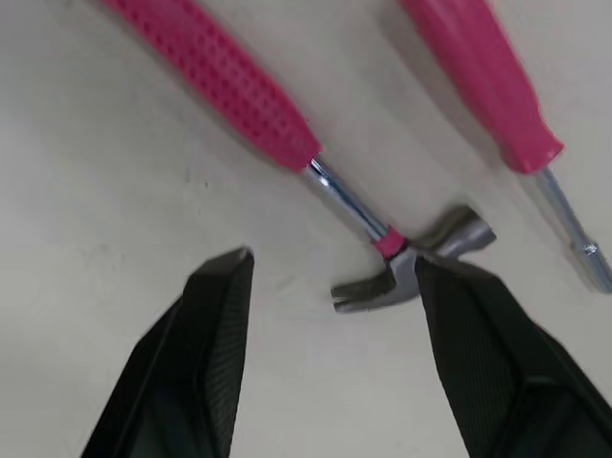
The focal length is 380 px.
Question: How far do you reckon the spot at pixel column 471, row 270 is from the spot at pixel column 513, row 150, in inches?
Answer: ~3.2 in.

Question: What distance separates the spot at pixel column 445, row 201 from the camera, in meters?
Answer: ~0.157 m.

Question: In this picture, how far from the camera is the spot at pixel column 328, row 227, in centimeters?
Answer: ~15.8 cm.

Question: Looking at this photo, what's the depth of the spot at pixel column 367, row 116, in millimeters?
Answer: ~140 mm.

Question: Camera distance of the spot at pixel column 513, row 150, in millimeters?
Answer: ~139 mm.

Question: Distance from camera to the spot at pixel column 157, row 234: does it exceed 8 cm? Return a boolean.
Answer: True

